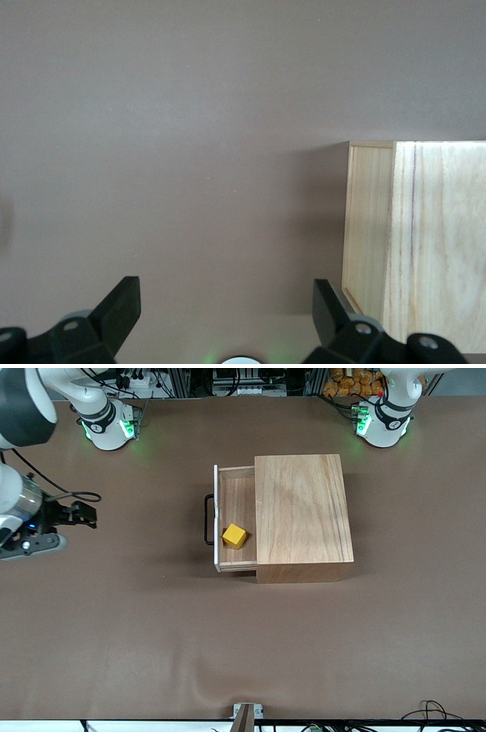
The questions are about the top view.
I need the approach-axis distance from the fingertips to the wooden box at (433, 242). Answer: 283 millimetres.
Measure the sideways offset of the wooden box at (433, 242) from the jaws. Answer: Right: 300 millimetres.
